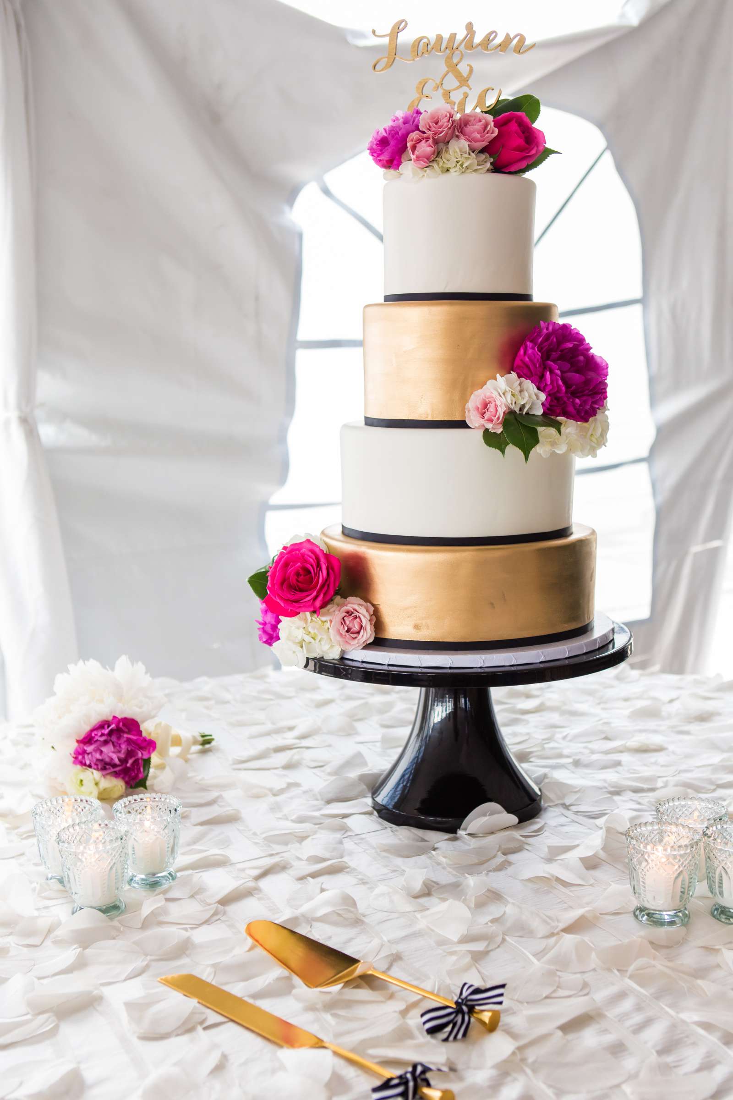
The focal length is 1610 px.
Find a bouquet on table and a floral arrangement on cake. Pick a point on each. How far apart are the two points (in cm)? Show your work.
Bouquet on table: pixel (108, 734), depth ~ 170.9 cm
Floral arrangement on cake: pixel (463, 140), depth ~ 171.5 cm
Gap in the image plane ~ 73.6 cm
Depth gap = 171.5 - 170.9 = 0.6 cm
Straight-line distance = sqrt(gap in the image plane**2 + depth gap**2) = sqrt(73.6**2 + 0.6**2) = 73.6 cm
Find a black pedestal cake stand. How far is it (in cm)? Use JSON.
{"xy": [462, 735], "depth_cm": 176.0}
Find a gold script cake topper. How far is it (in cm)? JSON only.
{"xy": [451, 63], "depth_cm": 176.3}
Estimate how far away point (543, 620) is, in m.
1.706
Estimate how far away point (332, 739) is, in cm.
194.8
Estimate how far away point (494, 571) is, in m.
1.681
